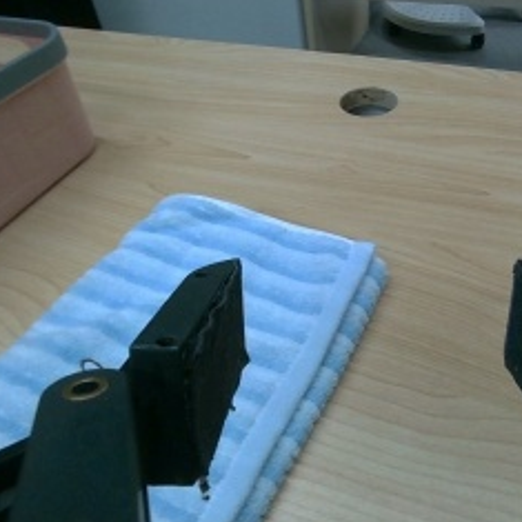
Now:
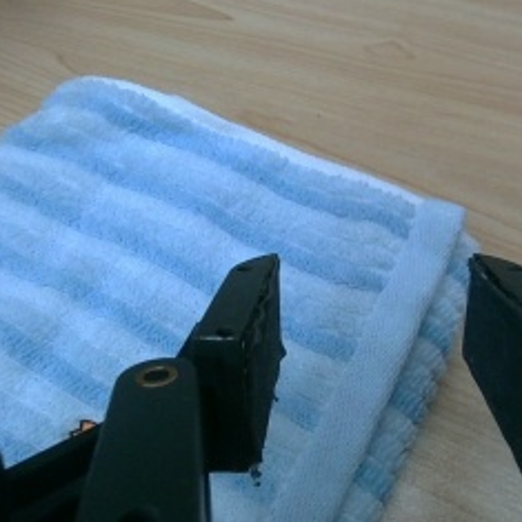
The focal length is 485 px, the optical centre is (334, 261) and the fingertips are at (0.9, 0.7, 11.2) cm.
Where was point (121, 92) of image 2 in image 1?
[198, 200]
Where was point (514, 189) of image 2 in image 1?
[410, 238]
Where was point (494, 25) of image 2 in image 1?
[402, 151]
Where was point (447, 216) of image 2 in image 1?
[367, 248]
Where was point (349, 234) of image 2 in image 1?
[318, 260]
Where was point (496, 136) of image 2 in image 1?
[401, 211]
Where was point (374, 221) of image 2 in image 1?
[330, 252]
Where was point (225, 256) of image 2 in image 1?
[257, 278]
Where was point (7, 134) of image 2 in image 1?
[139, 226]
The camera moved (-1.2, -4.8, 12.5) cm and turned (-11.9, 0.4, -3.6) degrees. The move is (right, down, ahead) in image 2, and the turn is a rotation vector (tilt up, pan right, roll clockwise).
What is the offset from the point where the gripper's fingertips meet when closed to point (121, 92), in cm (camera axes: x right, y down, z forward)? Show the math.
Match in image 1: (198, 200)
Lens distortion: small
Corrected for the turn = (198, 200) rotated by (11.9, -0.4, 3.6) degrees = (195, 84)
Disparity in x = 195 - 121 = 74 px
Pixels from centre = 195 - 334 = -139 px
Depth = (focal length * move right - pixels from centre * move ahead) / disparity = (485 * (-1.2) - (-139) * 12.5) / 74 = (-582 - (-1737.5)) / 74 = 1155.5 / 74 = 15.6 cm
Right of the camera = (x - centre x) * depth / focal length = (121 - 334) * 15.6 / 485 = -6.9 cm
Down from the camera = (y - centre y) * depth / focal length = (92 - 261) * 15.6 / 485 = -5.4 cm
Offset = (right, down, depth) - fingertips = (-6.9, -5.4, 15.6) - (0.9, 0.7, 11.2) = (-7.8, -6.1, 4.4) cm
Is that point where the fingertips would close? no
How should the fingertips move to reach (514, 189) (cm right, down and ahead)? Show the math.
Match in image 1: (410, 238)
Lens distortion: small
Corrected for the turn = (410, 238) rotated by (11.9, -0.4, 3.6) degrees = (413, 140)
Disparity in x = 413 - 514 = -101 px
Pixels from centre = 413 - 334 = 79 px
Depth = (focal length * move right - pixels from centre * move ahead) / disparity = (485 * (-1.2) - 79 * 12.5) / (-101) = (-582 - 987.5) / (-101) = -1569.5 / (-101) = 15.5 cm
Right of the camera = (x - centre x) * depth / focal length = (514 - 334) * 15.5 / 485 = 5.8 cm
Down from the camera = (y - centre y) * depth / focal length = (189 - 261) * 15.5 / 485 = -2.3 cm
Offset = (right, down, depth) - fingertips = (5.8, -2.3, 15.5) - (0.9, 0.7, 11.2) = (4.9, -3.0, 4.3) cm
Is that point where the fingertips would close? no
